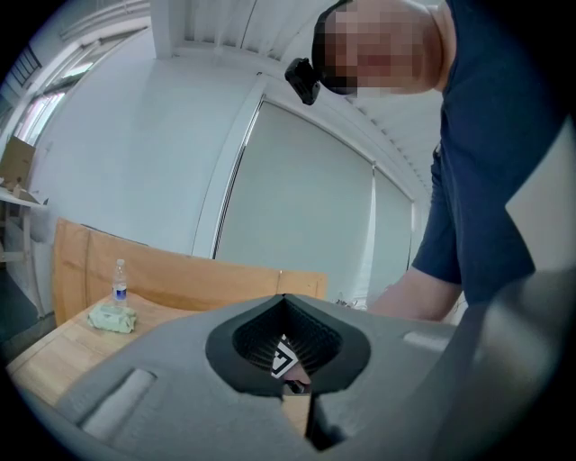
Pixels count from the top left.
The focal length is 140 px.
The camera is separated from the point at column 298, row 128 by 1.23 meters.
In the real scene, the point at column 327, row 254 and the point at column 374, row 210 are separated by 1.03 meters, point to point.
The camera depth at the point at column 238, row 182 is 0.97 meters.
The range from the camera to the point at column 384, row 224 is 1.76 meters.
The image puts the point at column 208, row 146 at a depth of 0.72 meters.
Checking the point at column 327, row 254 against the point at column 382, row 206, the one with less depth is the point at column 327, row 254.
